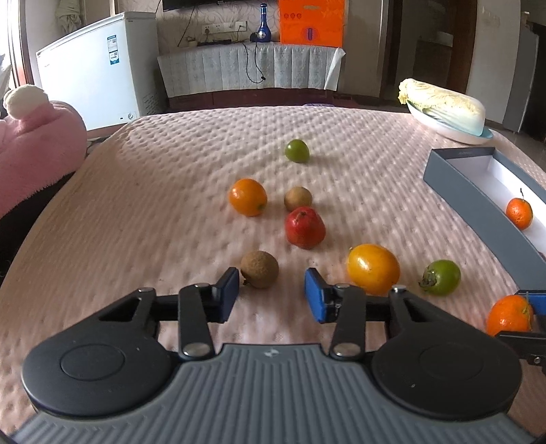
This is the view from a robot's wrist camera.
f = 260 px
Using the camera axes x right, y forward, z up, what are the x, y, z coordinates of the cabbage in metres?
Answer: (0.332, 0.379, 0.210)
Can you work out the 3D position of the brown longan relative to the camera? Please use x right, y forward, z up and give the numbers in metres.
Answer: (-0.009, 0.161, -0.035)
